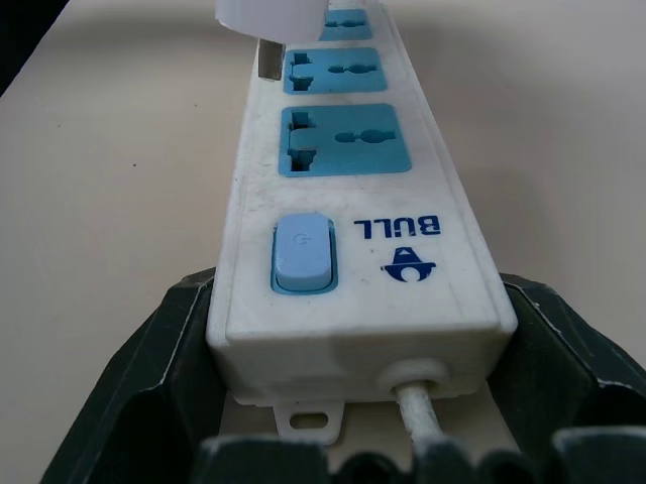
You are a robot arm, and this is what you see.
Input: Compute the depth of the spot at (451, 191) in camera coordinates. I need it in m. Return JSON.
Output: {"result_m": 0.086}
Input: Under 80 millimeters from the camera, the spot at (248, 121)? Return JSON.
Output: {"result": false}
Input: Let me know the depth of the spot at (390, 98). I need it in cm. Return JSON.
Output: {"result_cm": 11.3}
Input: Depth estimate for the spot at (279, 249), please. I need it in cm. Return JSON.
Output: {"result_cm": 7.4}
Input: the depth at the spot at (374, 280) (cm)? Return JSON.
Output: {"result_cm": 7.2}
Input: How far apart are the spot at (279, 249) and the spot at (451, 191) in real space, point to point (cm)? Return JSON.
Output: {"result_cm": 4.0}
